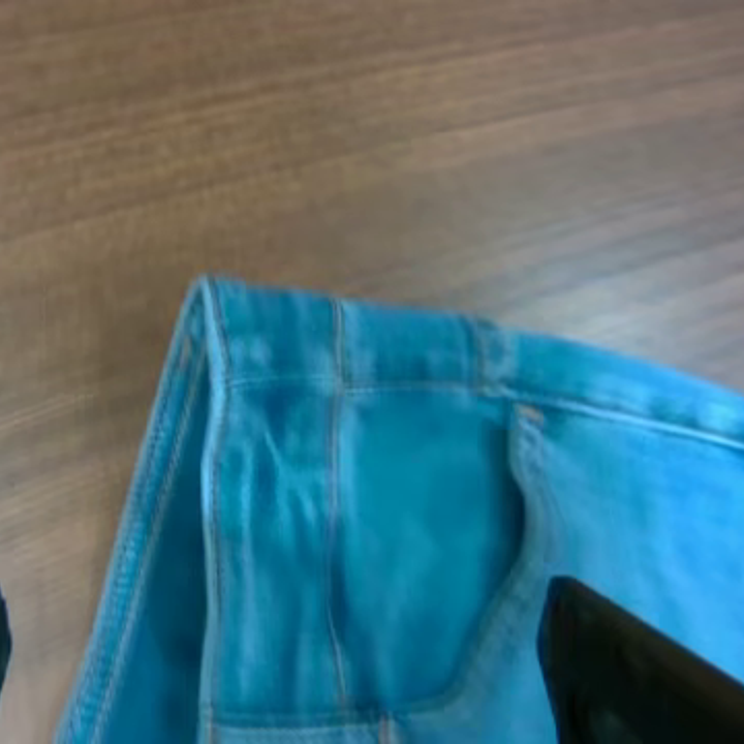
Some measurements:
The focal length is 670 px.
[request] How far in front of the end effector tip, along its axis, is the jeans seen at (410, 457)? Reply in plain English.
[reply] Along the gripper's pointing direction, the jeans seen at (410, 457) lie ahead of the fingertips by 3.5 inches.
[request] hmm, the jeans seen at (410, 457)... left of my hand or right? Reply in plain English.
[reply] Relative to the end effector, the jeans seen at (410, 457) falls on the right.
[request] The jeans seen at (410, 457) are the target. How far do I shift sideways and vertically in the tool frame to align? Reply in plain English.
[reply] In the tool frame, pointing the fingers straight at the jeans seen at (410, 457) calls for a shift of 1.5 inches to the right and 1.3 inches down.
